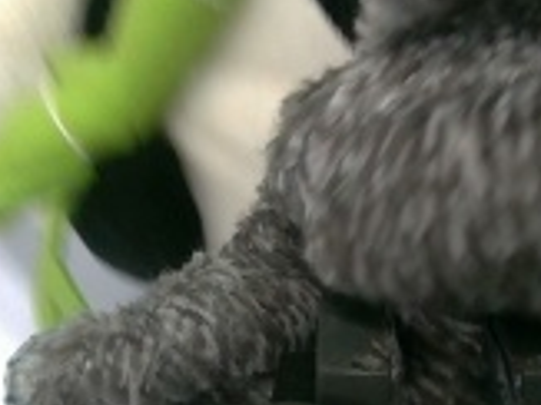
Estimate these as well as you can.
The surface at (1, 144) and the surface at (370, 293): which one is nearer to the camera? -> The surface at (370, 293).
What's the depth to the surface at (214, 353)? -> 9.0cm.
What distance separates the surface at (426, 320) from the camera? -> 8.4cm.
Based on this photo, what's the distance between the surface at (459, 28) and the surface at (307, 356)? -> 4.3cm.
Give the depth of the surface at (307, 356) relative to the camera. -> 8.9cm.
Estimate the camera's range to the surface at (240, 313). -> 9.2cm.
